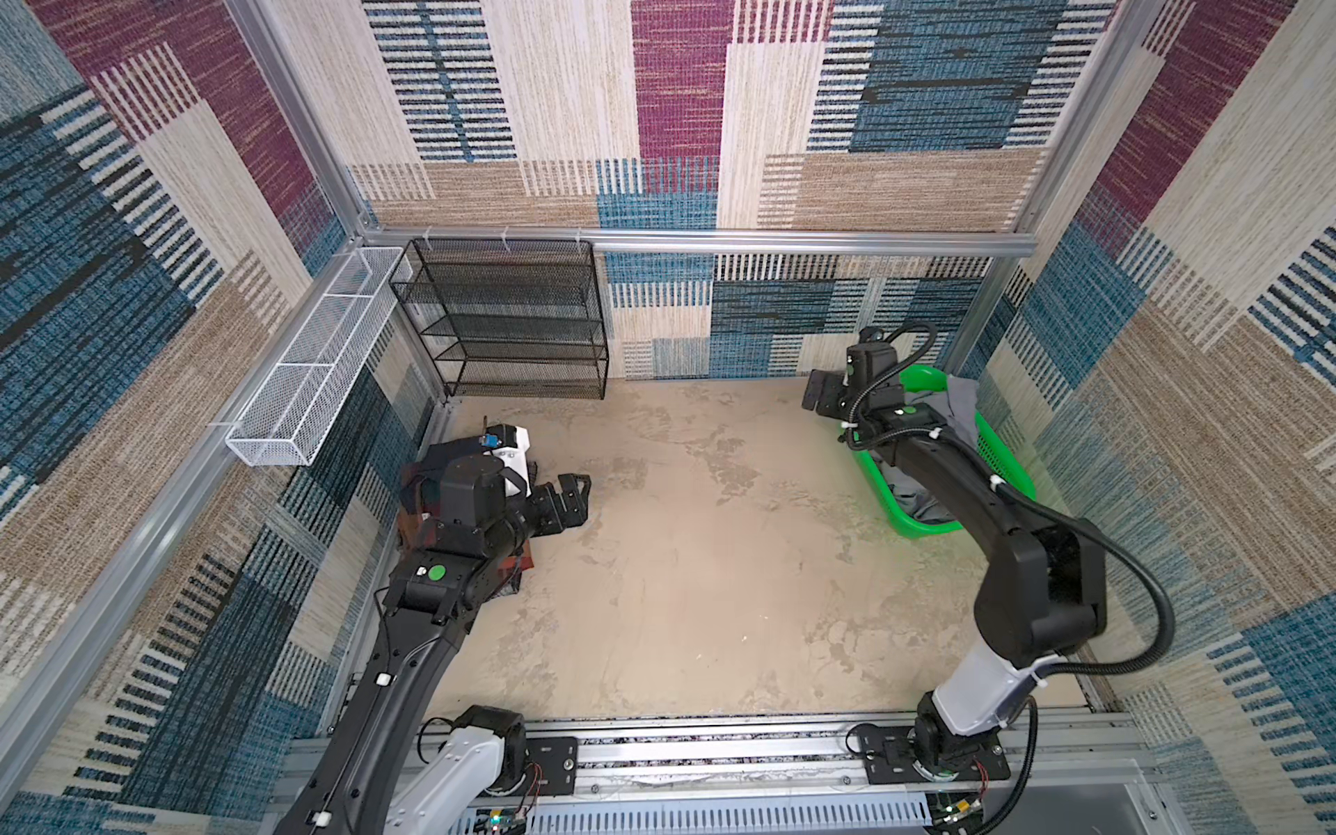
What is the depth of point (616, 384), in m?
1.244
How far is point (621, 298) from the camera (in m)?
1.105
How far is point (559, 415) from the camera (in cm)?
117.9
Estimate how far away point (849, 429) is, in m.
0.692
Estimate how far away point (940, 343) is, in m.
1.204
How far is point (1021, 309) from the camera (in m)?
1.008
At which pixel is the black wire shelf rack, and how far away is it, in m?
(543, 334), 1.168 m
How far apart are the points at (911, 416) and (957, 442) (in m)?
0.079
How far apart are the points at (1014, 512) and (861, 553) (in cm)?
47.9
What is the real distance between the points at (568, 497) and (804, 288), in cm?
70.8
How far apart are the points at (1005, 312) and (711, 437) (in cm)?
64.0
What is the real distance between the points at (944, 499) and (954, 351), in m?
0.746
